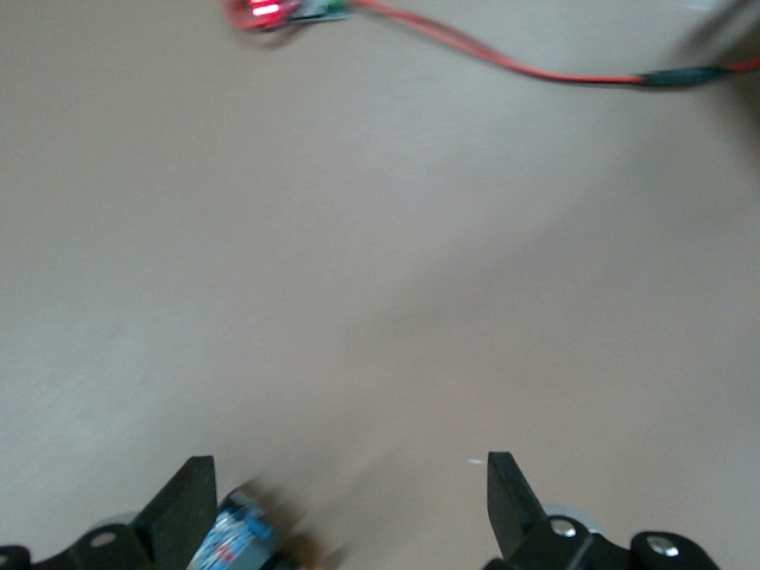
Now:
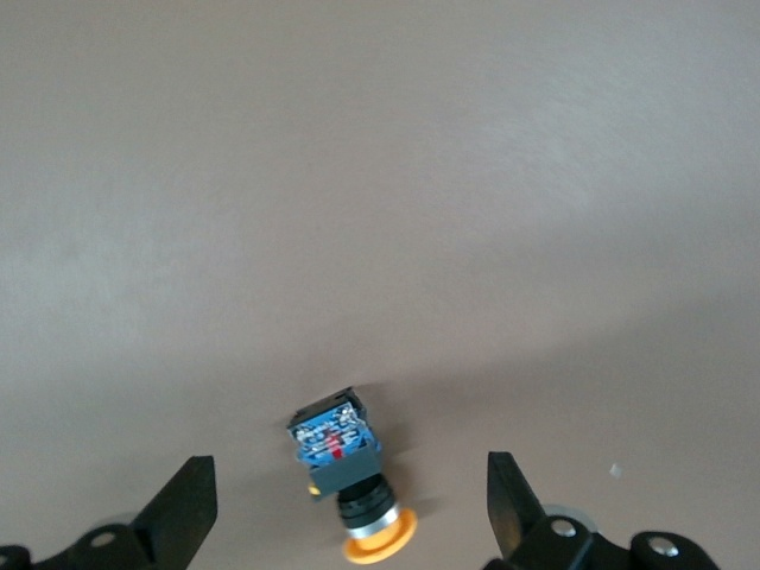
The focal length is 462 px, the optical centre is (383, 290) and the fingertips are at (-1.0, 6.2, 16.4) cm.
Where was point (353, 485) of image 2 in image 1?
out of view
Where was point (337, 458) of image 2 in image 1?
[230, 562]
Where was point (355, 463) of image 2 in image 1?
[246, 559]
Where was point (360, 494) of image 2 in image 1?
out of view
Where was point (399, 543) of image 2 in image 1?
out of view
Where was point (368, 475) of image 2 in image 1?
[263, 562]
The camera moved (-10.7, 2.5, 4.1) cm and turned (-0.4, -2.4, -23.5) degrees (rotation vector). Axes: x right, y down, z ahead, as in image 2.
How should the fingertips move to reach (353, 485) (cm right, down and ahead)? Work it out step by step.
Match in image 1: out of view, so can't triangulate
Depth by eye ~ 22.6 cm
Right of the camera = (x - centre x) * depth / focal length = (353 - 383) * 22.6 / 462 = -1.5 cm
Down from the camera = (y - centre y) * depth / focal length = (485 - 290) * 22.6 / 462 = 9.5 cm
From the fingertips = (right, down, depth) - fingertips = (-1.5, 9.5, 22.6) - (-1.0, 6.2, 16.4) = (-0.5, 3.3, 6.2) cm
Is that point where the fingertips would close? no
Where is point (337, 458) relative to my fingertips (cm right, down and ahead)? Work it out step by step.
Match in image 1: (230, 562)
Lens distortion: small
Without the rotation = (230, 562) rotated by (0.4, 2.4, 23.5) degrees = (159, 475)
Parallax in x = 159 - 337 = -178 px
Pixels from centre = 159 - 383 = -224 px
Depth = (focal length * move right - pixels from centre * move ahead) / parallax = (462 * (-10.7) - (-224) * 4.1) / (-178) = (-4943.4 - (-918.4)) / (-178) = -4025 / (-178) = 22.6 cm
Right of the camera = (x - centre x) * depth / focal length = (337 - 383) * 22.6 / 462 = -2.3 cm
Down from the camera = (y - centre y) * depth / focal length = (458 - 290) * 22.6 / 462 = 8.2 cm
From the fingertips = (right, down, depth) - fingertips = (-2.3, 8.2, 22.6) - (-1.0, 6.2, 16.4) = (-1.3, 2.0, 6.2) cm
Is that point where the fingertips would close? no
